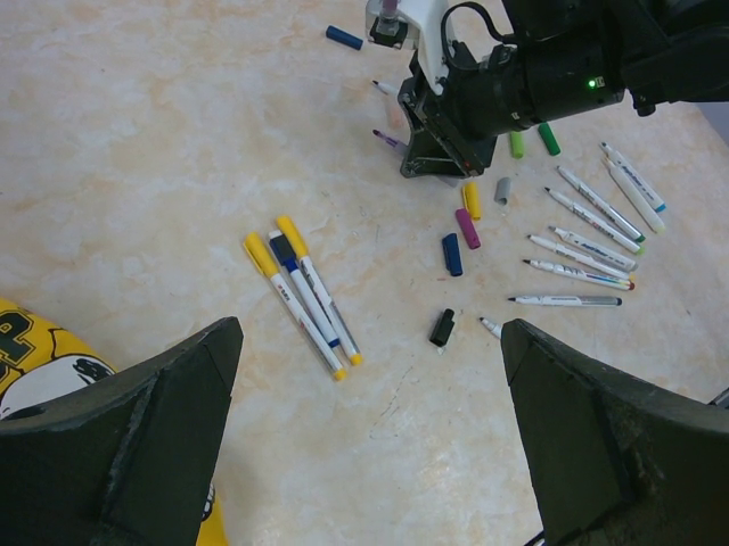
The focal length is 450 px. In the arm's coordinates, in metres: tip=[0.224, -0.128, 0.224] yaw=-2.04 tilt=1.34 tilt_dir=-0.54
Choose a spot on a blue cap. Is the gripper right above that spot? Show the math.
Blue cap: at (451, 250)
Spot straight below the gripper: (301, 419)
Error right in the image ≈ 0.129 m
Error up in the image ≈ 0.156 m
Image right, in the arm's axes = (cos(yaw), sin(yaw)) = (cos(-2.04), sin(-2.04)) = (-0.452, -0.892)
Image up, in the arm's axes = (-sin(yaw), cos(yaw)) = (0.892, -0.452)
Move = error right × image right + error up × image up = 0.129 × (-0.452, -0.892) + 0.156 × (0.892, -0.452) = (0.081, -0.186) m
New position = tip + move = (0.224, -0.128) + (0.081, -0.186) = (0.305, -0.314) m
Distance to move = √(0.081² + (-0.186)²) = 0.203 m
Lined up (within 0.02 m)? 0.203 ≥ 0.02, so no
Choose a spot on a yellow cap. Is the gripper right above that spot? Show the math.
Yellow cap: at (254, 245)
Spot straight below the gripper: (301, 419)
Error right in the image ≈ -0.049 m
Error up in the image ≈ 0.133 m
Image right, in the arm's axes = (cos(yaw), sin(yaw)) = (cos(-2.04), sin(-2.04)) = (-0.452, -0.892)
Image up, in the arm's axes = (-sin(yaw), cos(yaw)) = (0.892, -0.452)
Move = error right × image right + error up × image up = -0.049 × (-0.452, -0.892) + 0.133 × (0.892, -0.452) = (0.141, -0.016) m
New position = tip + move = (0.224, -0.128) + (0.141, -0.016) = (0.365, -0.144) m
Distance to move = √(0.141² + (-0.016)²) = 0.142 m
Lined up (within 0.02 m)? 0.142 ≥ 0.02, so no
